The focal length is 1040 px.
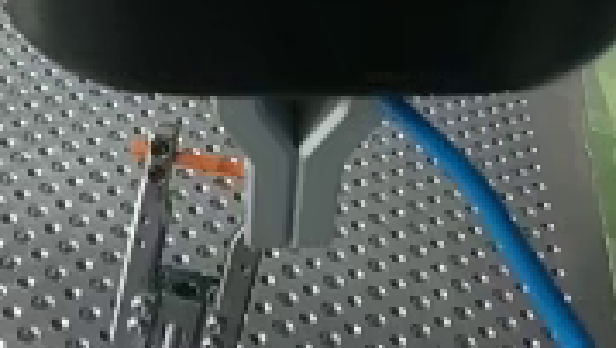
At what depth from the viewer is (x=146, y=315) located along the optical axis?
0.26 m

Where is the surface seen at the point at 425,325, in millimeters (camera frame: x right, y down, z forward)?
(51, 67, 469)

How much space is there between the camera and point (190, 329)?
0.26 metres

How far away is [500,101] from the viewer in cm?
67.8

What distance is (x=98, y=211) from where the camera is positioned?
482 mm

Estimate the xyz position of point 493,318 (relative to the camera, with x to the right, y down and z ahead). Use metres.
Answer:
(0.084, 0.066, 0.485)

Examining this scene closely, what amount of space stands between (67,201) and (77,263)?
0.04m

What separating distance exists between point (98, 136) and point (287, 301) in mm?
144

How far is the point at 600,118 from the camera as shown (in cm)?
68.8

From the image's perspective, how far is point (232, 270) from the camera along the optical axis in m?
0.25

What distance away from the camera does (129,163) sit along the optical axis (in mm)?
522

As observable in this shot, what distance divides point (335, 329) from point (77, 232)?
0.12 meters

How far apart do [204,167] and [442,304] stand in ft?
0.88

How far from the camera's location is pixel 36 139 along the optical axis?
52.2 cm

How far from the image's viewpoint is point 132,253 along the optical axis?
0.812 feet

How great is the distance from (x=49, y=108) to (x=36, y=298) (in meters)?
0.15

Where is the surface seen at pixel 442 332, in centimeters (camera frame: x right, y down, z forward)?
(5.9, 7.0, 46.7)
